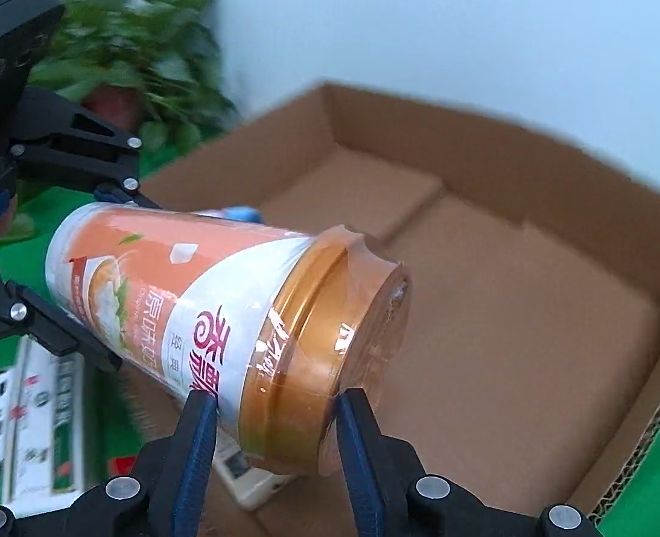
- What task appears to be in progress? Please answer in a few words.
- Moving a packaged container over a box
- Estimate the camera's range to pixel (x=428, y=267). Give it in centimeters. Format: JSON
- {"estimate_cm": 33.6}
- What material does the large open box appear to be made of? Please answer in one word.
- Cardboard
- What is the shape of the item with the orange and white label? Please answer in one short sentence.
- It is roughly cylindrical.
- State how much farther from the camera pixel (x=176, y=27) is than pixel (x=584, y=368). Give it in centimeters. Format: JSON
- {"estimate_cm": 35.1}
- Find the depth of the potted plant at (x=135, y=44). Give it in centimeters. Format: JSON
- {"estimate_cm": 57.7}
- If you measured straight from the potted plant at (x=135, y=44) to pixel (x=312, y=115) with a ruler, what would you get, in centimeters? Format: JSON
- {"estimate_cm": 34.9}
